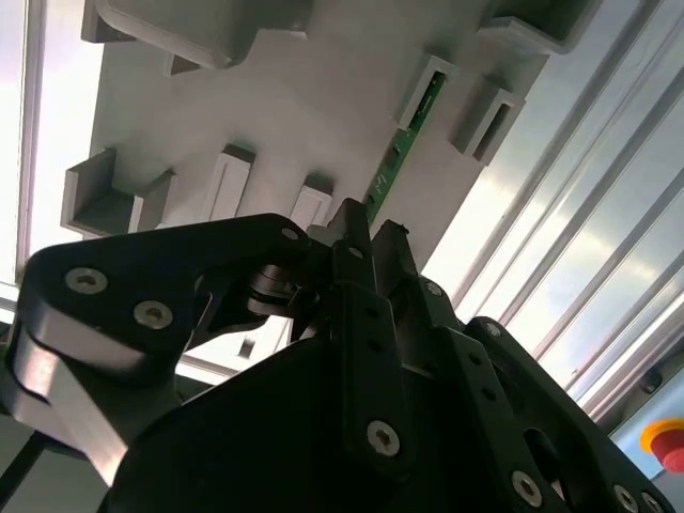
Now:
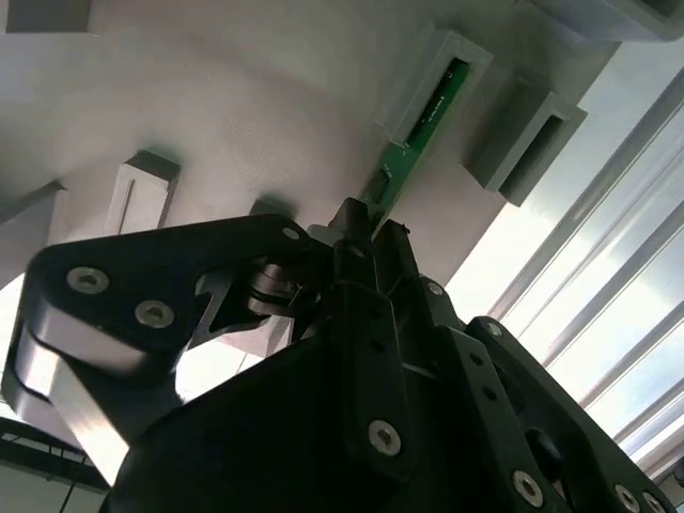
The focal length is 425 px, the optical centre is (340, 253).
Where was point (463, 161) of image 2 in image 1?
[447, 138]
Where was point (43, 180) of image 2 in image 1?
[160, 169]
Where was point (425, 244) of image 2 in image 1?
[427, 201]
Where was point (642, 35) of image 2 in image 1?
[550, 51]
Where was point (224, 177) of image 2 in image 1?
[285, 160]
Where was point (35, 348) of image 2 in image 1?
on the gripper
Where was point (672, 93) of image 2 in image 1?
[594, 84]
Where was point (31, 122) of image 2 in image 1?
[157, 129]
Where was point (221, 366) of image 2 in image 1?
hidden
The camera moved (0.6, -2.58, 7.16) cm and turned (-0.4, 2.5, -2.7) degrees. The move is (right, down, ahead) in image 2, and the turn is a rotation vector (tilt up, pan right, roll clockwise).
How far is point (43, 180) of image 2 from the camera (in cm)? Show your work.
Same point in image 1: (160, 169)
Lens distortion: small
Corrected for the turn = (160, 169) rotated by (0.4, -2.5, 2.7) degrees = (142, 155)
Shift in x = 142 - 43 = 99 px
Pixels from centre = 142 - 340 = -198 px
Depth = (focal length * move right - pixels from centre * move ahead) / shift = (425 * 0.6 - (-198) * 7.16) / 99 = (255 - (-1417.68)) / 99 = 1672.68 / 99 = 16.9 cm
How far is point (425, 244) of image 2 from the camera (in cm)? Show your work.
Same point in image 1: (427, 201)
Lens distortion: small
Corrected for the turn = (427, 201) rotated by (0.4, -2.5, 2.7) degrees = (410, 202)
Shift in y = 202 - 244 = -42 px
Pixels from centre = 202 - 253 = -51 px
Depth = (focal length * move down - pixels from centre * move ahead) / shift = (425 * (-2.58) - (-51) * 7.16) / (-42) = (-1096.5 - (-365.16)) / (-42) = -731.34 / (-42) = 17.4 cm
